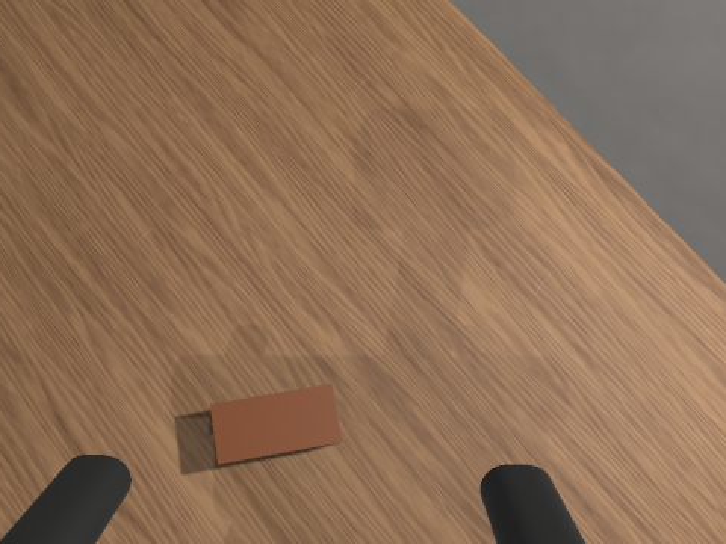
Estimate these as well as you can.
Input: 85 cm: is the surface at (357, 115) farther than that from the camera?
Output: no
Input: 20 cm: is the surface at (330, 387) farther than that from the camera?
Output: yes
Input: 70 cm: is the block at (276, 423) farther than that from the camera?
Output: no
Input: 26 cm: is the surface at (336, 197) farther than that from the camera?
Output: yes
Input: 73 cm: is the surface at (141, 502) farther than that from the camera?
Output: no
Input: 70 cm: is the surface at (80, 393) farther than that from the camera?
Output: no
